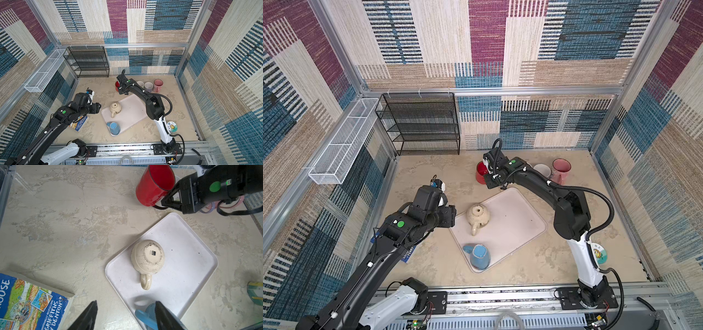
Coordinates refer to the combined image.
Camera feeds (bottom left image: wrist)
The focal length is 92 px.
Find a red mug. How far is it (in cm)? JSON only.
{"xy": [153, 186], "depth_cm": 23.7}
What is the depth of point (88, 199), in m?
0.376
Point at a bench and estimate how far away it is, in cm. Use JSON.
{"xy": [71, 215], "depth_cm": 34.5}
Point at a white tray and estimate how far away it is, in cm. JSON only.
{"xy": [191, 245], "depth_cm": 38.0}
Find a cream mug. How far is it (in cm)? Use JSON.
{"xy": [148, 256], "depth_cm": 24.4}
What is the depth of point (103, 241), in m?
0.333
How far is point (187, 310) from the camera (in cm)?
29.5
